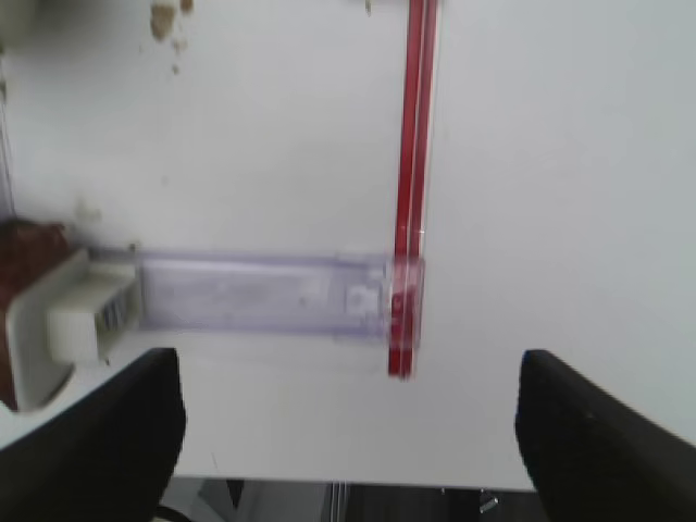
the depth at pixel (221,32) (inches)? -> It's 7.6 in away.
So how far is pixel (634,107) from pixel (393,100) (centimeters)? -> That's roughly 9.0 cm.
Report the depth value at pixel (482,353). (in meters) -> Around 0.232 m.
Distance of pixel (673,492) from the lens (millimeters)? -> Around 68 mm.
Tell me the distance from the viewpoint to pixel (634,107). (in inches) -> 7.9 in.
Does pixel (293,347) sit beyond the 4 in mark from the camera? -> Yes
